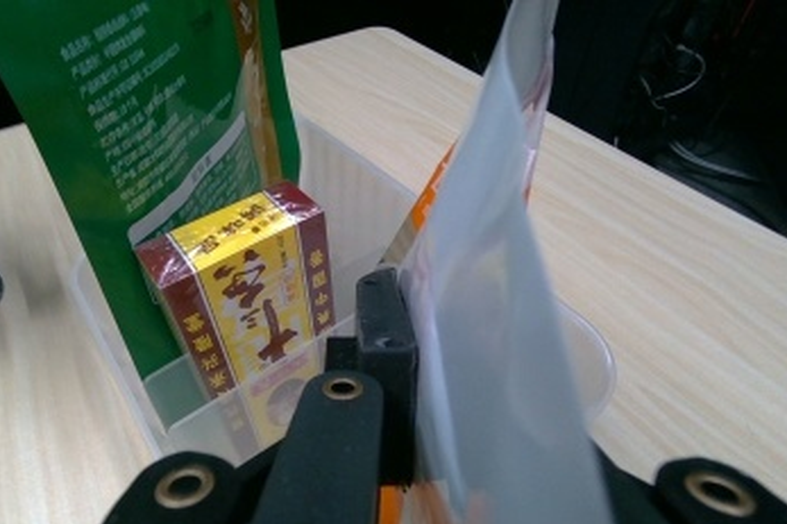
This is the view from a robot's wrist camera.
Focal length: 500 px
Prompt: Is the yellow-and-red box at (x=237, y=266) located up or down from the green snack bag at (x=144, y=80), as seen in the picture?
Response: down

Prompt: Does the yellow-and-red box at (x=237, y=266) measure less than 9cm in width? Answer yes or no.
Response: yes

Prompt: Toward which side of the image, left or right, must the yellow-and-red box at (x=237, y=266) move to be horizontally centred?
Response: right

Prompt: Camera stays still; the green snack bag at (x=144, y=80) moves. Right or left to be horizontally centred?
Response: right

